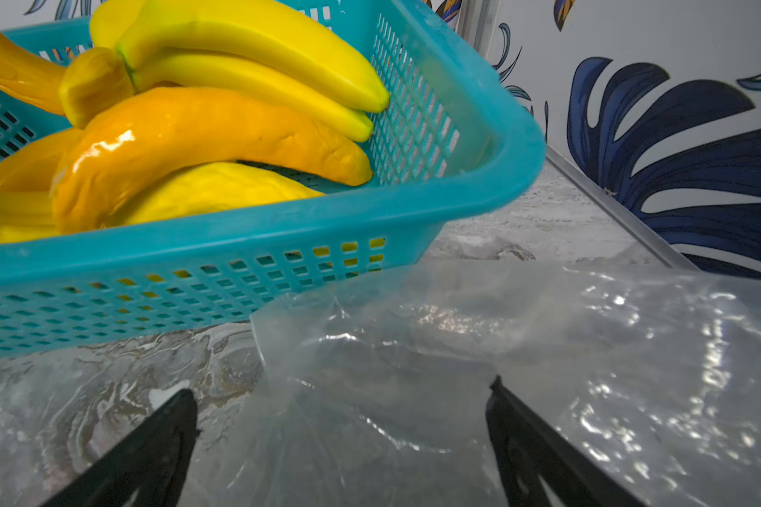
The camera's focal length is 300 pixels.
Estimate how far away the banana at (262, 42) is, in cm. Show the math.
Actual size ≈ 14.2 cm
Opposite edges: (135, 20), (366, 60)
Size in the image = √((366 − 135)² + (60 − 20)²) = 234 px
Depth = focal length × actual size ÷ size in the image = 300 × 14.2 ÷ 234 = 18.2 cm
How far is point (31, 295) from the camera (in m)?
0.121
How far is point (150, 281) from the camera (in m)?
0.127
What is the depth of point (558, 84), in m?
0.298
